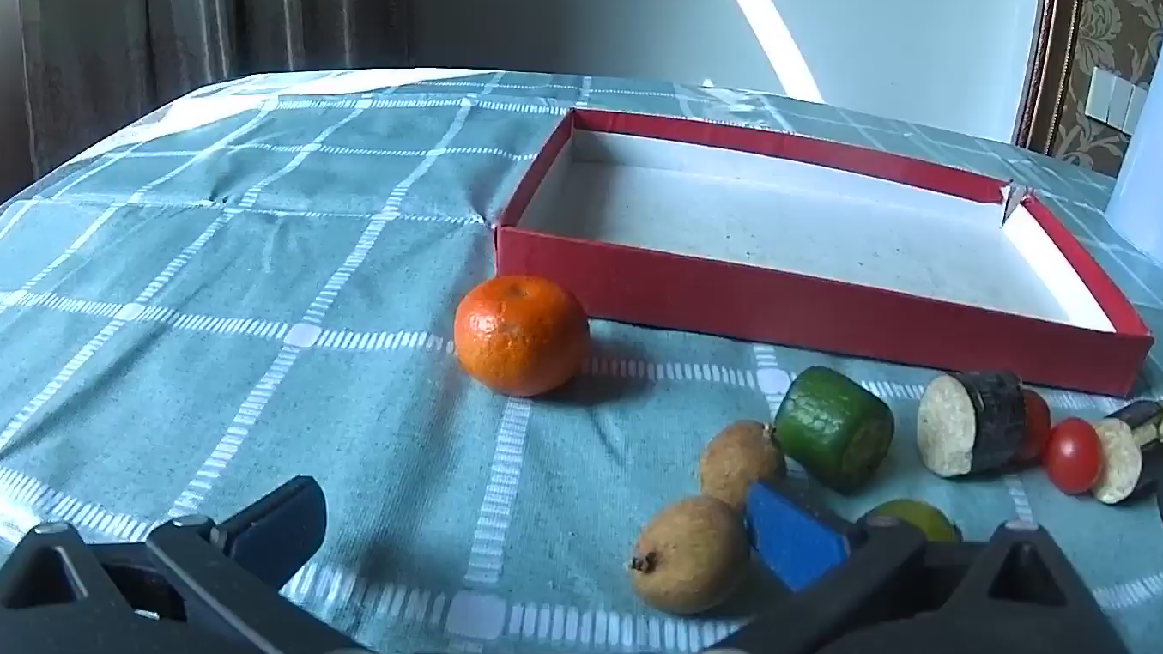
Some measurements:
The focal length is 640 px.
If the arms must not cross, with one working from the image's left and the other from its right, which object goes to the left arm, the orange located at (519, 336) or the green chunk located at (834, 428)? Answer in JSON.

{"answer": "the orange"}

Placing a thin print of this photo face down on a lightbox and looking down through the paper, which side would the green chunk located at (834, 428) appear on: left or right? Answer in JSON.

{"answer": "left"}

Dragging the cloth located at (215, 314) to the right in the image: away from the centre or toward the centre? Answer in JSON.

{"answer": "toward the centre"}

